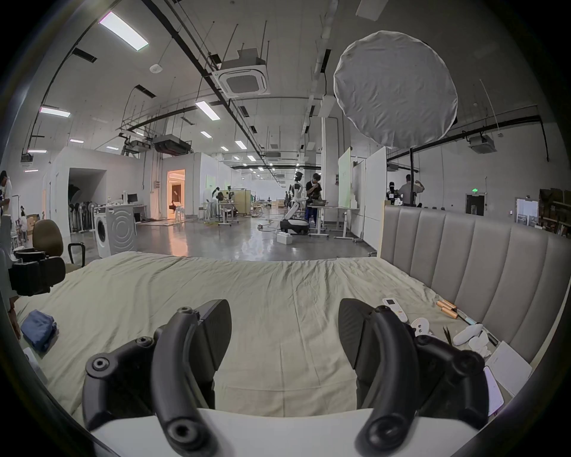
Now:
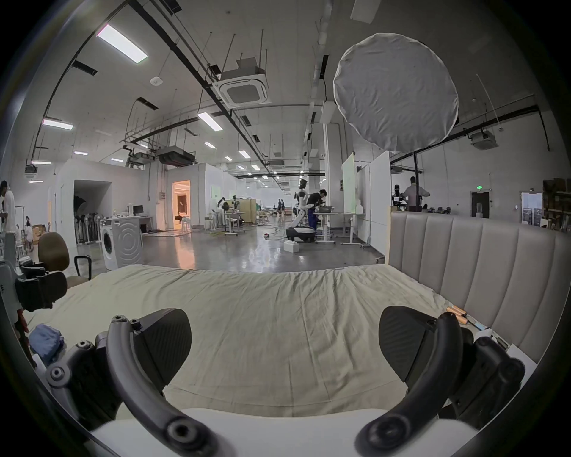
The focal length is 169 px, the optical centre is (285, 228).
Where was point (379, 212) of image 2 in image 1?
[373, 208]
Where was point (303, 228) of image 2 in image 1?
[297, 220]
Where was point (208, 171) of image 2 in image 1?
[204, 160]
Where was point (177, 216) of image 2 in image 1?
[171, 205]
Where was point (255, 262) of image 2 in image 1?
[248, 252]
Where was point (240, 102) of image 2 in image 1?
[239, 92]
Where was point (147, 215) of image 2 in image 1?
[141, 204]
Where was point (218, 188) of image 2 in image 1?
[213, 178]
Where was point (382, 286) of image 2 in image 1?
[373, 277]
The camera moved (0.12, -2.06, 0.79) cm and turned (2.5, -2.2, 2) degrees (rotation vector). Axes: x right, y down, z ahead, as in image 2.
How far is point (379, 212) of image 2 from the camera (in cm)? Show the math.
In image 1: (373, 208)
Lens distortion: too large to triangulate
Estimated depth ≈ 273.3 cm
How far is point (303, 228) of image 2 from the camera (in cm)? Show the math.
In image 1: (297, 220)
Lens distortion: small
Corrected for the turn = (297, 220) rotated by (-2.5, 2.2, -2) degrees = (303, 227)
Disparity in y = 227 − 228 = -1 px, too small to triangulate
Estimated depth ≈ 404.0 cm
